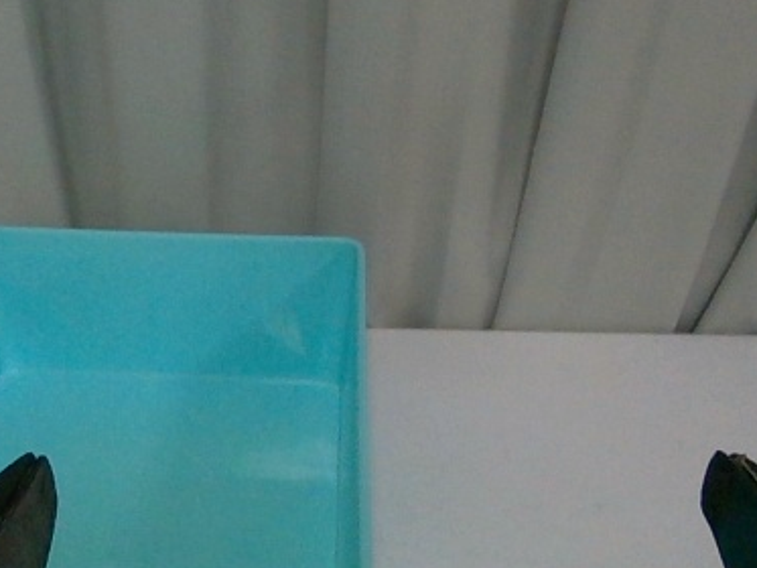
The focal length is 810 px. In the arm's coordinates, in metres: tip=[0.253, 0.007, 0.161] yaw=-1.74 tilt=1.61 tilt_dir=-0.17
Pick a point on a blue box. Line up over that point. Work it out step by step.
Blue box: pixel (155, 240)
Spot straight below the gripper: below the picture
Error right in the picture ≈ -0.087 m
Error up in the picture ≈ 0.349 m
Picture right, in the arm's axes = (cos(yaw), sin(yaw)) = (cos(-1.74), sin(-1.74)) = (-0.168, -0.986)
Picture up, in the arm's axes = (-sin(yaw), cos(yaw)) = (0.986, -0.168)
Move = error right × picture right + error up × picture up = -0.087 × (-0.168, -0.986) + 0.349 × (0.986, -0.168) = (0.359, 0.027) m
Target = tip + move = (0.253, 0.007) + (0.359, 0.027) = (0.612, 0.034) m
Distance to move = √(0.359² + 0.027²) = 0.360 m
Lined up before the move (within 0.02 m)? 0.360 ≥ 0.02, so no
